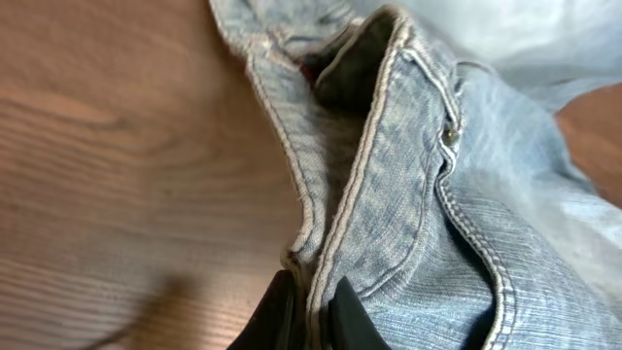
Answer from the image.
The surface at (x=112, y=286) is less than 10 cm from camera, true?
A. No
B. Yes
A. No
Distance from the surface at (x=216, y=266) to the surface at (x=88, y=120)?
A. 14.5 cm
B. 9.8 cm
A. 14.5 cm
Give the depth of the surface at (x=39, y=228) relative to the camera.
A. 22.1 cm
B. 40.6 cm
A. 22.1 cm
